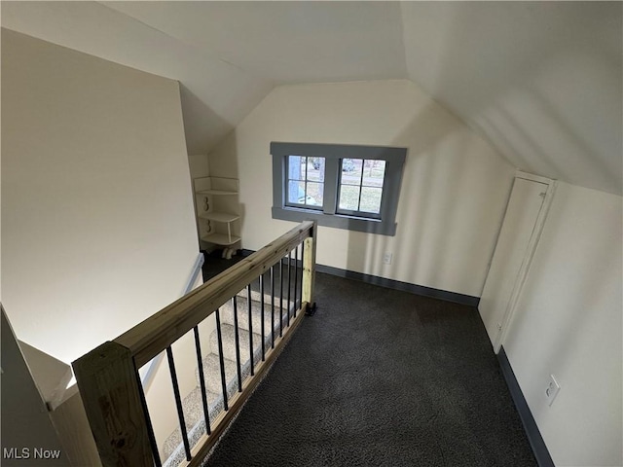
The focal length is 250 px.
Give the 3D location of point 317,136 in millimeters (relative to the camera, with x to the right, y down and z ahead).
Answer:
(65, -988, 2598)

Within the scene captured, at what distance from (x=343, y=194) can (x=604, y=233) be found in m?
1.97

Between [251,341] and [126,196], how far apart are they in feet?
4.08

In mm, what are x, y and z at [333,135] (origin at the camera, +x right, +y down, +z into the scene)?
(218, -974, 2537)

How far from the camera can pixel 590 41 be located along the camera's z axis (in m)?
0.55

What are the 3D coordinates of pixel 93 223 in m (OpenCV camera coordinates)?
(-1.28, -0.06, 1.50)

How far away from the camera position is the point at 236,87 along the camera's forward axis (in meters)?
2.25

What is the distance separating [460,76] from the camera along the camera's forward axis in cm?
124

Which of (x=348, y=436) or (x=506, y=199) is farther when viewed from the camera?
(x=506, y=199)

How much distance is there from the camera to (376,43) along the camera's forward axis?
1.54 metres

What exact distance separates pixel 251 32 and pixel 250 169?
1.64 meters

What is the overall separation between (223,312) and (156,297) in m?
0.62

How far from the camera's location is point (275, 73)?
223cm

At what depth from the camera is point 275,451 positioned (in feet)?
3.94

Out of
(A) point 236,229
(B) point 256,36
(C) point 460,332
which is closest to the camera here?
(B) point 256,36

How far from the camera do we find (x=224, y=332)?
2.20 metres

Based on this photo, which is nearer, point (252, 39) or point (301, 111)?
point (252, 39)

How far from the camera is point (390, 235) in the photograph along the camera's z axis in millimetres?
2619

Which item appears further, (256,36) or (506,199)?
(506,199)

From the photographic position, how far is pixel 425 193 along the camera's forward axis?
239 centimetres

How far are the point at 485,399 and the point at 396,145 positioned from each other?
6.59 feet

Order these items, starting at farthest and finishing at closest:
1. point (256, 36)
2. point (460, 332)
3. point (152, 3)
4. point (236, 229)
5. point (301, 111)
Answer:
point (236, 229) → point (301, 111) → point (460, 332) → point (256, 36) → point (152, 3)

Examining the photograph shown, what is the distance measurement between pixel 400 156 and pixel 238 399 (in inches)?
87.9
